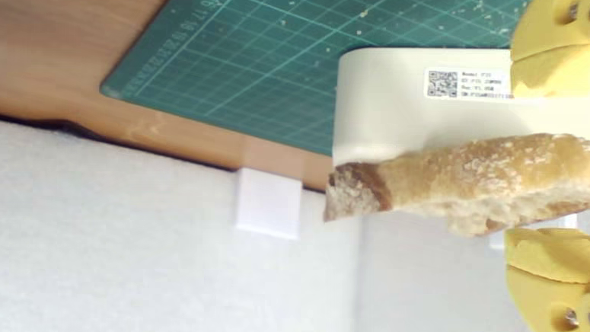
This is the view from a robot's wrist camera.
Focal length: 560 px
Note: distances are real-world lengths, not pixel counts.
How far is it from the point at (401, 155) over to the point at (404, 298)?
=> 13.9 in
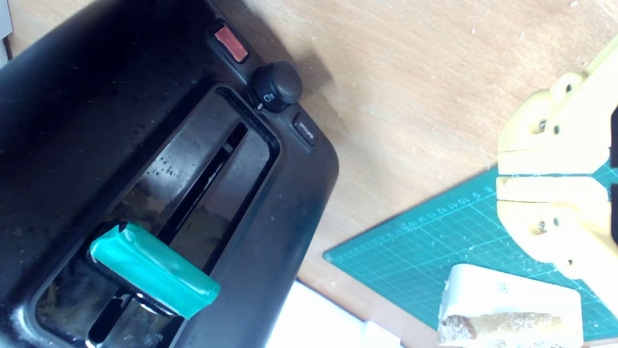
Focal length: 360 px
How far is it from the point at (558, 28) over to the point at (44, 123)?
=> 11.7 in
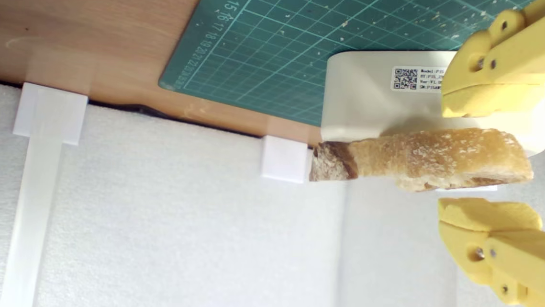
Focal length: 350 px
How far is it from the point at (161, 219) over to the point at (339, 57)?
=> 13.7 in
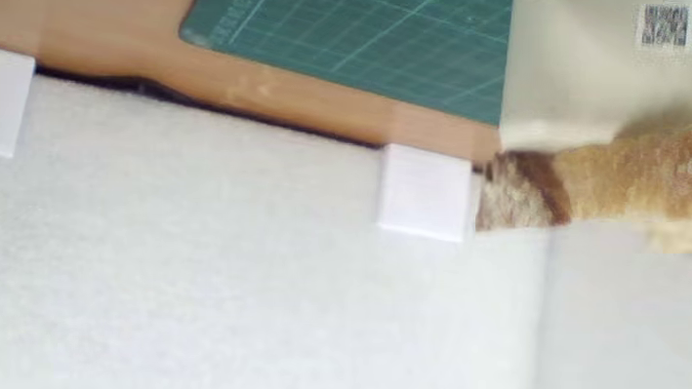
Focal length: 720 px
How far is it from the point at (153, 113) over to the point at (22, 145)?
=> 3.4 in
